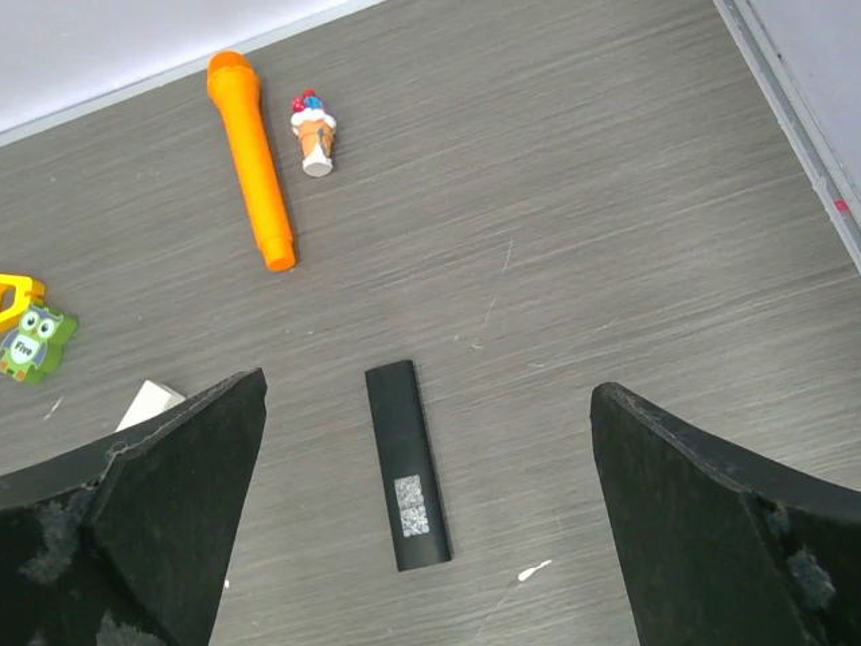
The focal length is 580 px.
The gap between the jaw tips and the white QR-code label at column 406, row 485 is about 295mm.
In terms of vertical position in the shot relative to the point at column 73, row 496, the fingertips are further up.
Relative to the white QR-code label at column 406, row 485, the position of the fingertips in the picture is higher.
